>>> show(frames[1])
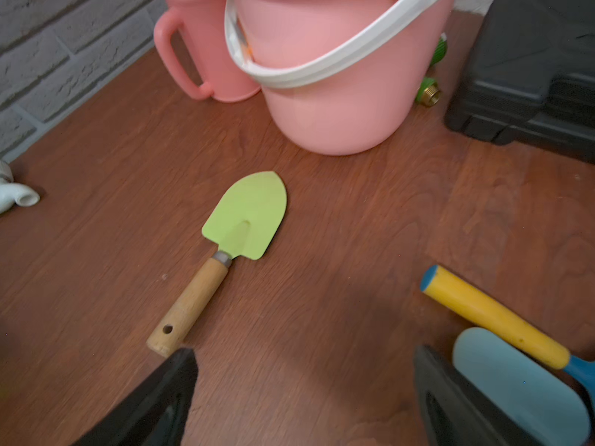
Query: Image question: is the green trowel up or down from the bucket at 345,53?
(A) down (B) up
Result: (A)
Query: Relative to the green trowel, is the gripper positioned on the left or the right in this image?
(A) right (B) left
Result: (A)
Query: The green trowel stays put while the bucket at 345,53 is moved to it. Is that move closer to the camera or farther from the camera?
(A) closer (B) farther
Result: (B)
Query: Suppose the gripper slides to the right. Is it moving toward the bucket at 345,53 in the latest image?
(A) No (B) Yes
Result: (B)
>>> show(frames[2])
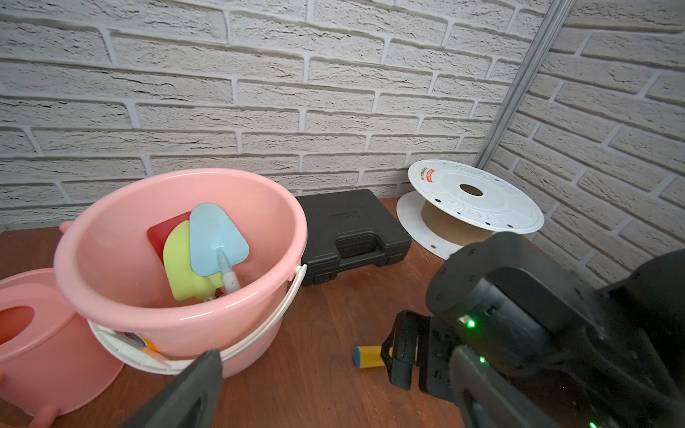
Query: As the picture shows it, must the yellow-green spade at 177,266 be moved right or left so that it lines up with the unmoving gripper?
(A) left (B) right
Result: (B)
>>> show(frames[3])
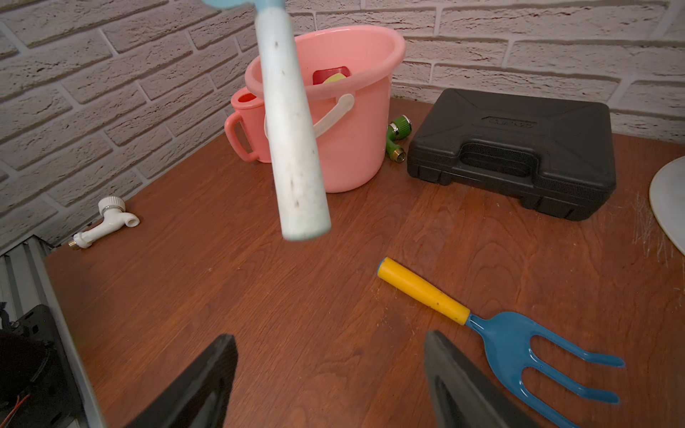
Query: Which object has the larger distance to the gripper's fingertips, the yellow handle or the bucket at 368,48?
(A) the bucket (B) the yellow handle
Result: (A)
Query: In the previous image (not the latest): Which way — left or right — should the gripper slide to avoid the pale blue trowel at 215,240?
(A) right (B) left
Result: (A)
